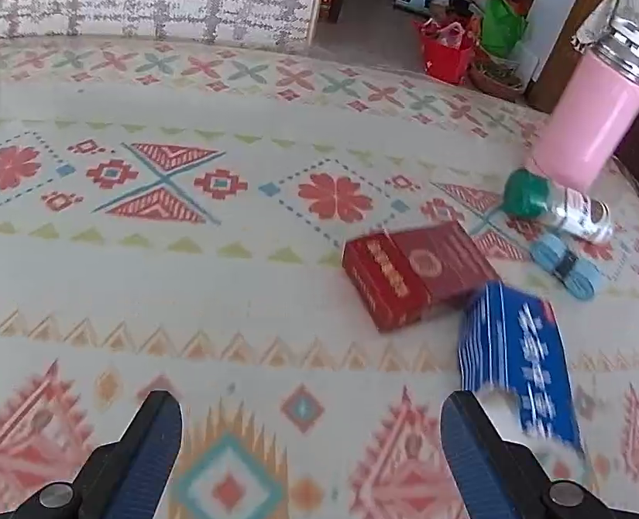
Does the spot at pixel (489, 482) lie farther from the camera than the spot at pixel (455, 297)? no
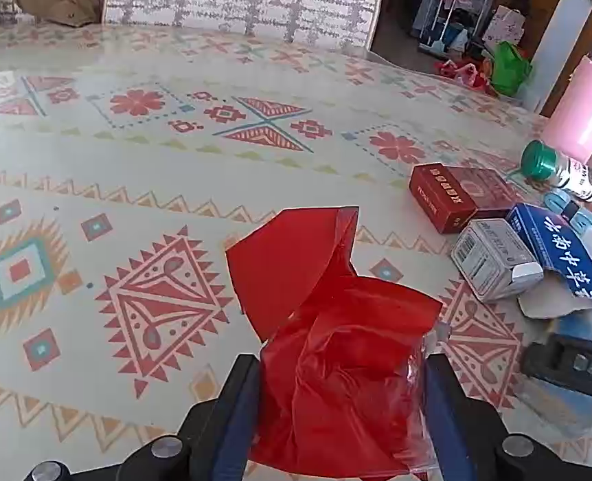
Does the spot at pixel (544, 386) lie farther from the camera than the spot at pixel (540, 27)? no
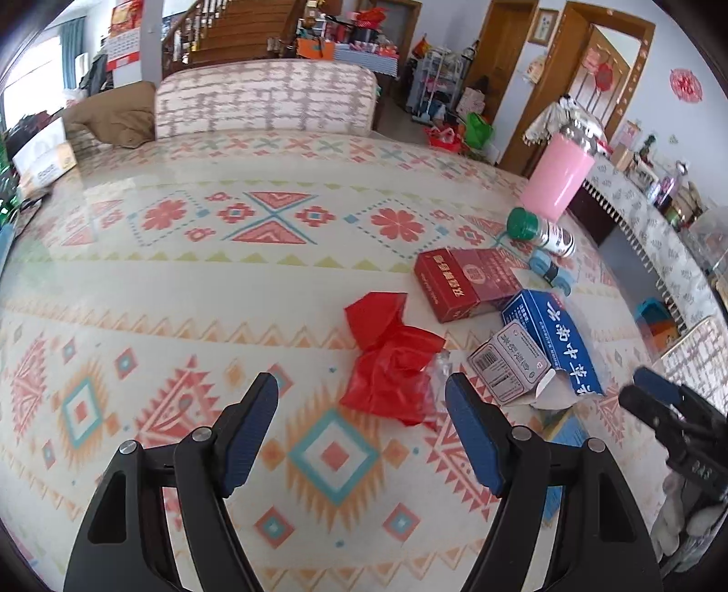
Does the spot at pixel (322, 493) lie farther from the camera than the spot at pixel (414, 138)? no
